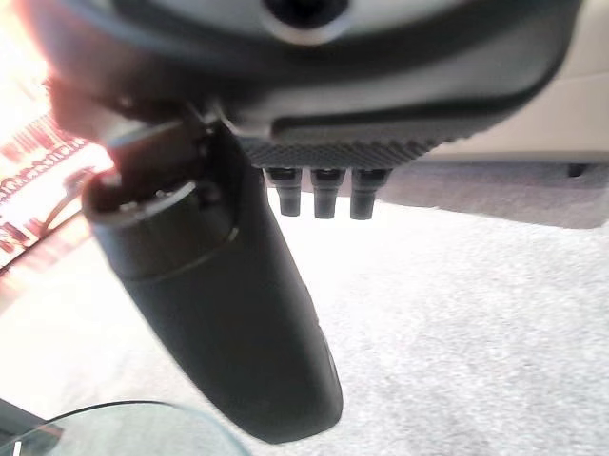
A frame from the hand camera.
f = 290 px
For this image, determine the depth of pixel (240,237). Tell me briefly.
About 6.1 centimetres from the camera.

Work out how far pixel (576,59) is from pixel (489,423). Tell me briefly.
Around 53.0 centimetres, point to point.

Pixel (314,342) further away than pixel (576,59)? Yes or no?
no

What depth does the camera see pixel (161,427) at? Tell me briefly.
That's 35.5 centimetres.

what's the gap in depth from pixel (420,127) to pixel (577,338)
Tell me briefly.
About 32.7 centimetres further away.

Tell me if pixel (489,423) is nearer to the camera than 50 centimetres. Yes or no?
yes

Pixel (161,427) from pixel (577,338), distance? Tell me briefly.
approx 55.1 centimetres

